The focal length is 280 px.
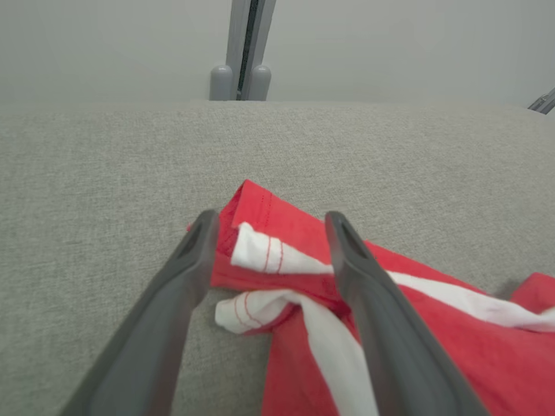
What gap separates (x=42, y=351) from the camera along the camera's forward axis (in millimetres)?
118

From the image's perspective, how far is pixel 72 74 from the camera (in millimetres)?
424

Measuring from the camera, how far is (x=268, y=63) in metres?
0.528

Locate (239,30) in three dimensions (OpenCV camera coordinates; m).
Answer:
(-0.062, -0.293, 0.457)

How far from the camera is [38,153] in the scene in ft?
0.590

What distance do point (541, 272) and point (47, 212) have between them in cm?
32.9

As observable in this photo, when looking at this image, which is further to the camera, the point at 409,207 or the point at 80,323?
the point at 409,207

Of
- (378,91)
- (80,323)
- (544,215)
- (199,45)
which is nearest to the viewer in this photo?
(80,323)

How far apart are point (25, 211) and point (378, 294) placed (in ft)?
0.597

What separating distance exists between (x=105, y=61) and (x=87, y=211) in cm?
38.4

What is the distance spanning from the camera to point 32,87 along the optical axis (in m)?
0.419

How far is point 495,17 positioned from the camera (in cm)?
57.8

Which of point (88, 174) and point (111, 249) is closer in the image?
point (111, 249)

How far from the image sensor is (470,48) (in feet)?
2.076

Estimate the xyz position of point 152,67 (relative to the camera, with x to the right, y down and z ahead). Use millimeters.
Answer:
(-204, -231, 457)

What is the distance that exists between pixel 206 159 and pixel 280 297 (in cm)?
12.0

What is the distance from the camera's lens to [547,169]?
0.301 metres

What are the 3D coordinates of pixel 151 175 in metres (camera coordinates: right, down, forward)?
(-0.081, -0.021, 0.182)

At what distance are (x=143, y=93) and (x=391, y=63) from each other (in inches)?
20.09

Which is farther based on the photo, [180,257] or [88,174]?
[88,174]

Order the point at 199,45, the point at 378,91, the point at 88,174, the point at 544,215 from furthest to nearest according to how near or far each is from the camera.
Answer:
the point at 378,91, the point at 199,45, the point at 544,215, the point at 88,174

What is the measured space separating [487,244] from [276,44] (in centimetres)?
46.6

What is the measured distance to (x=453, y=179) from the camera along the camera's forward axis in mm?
243
